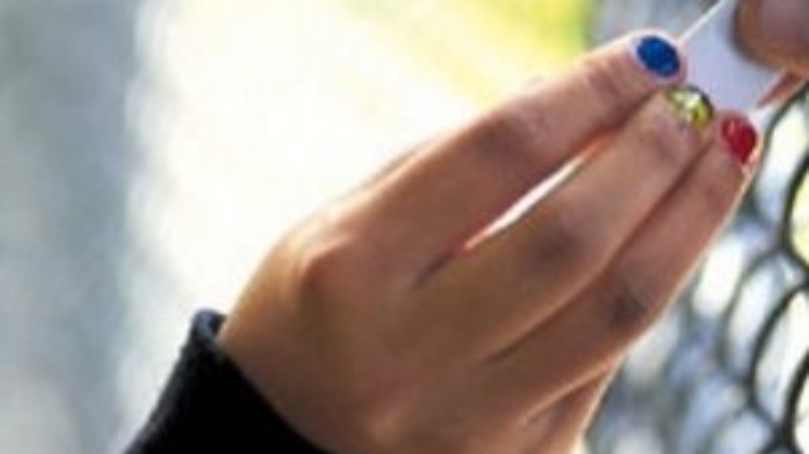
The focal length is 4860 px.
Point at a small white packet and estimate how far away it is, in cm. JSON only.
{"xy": [724, 60], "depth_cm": 105.2}
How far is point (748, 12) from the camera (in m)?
1.04
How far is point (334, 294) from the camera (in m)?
1.06
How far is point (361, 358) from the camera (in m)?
1.06
